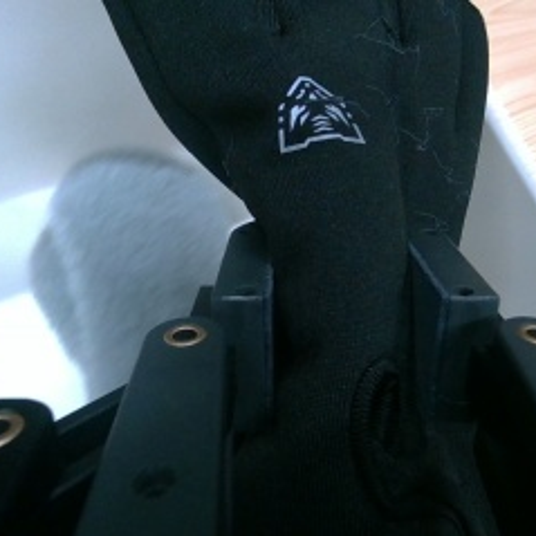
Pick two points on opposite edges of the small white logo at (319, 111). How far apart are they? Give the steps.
Real size ≈ 1.3 cm
Opposite edges: (278, 116), (345, 108)
Apparent size = sqrt((345 - 278)^2 + (116 - 108)^2) = 67 px
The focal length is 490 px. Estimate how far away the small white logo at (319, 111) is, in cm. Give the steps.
Depth = focal length * real size / apparent size = 490 * 1.3 / 67 = 9.5 cm
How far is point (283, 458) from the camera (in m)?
0.083
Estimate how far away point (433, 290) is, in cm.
8.6
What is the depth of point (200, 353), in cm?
7.2
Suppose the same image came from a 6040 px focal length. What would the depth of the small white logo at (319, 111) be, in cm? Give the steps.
Depth = focal length * real size / apparent size = 6040 * 1.3 / 67 = 117.2 cm
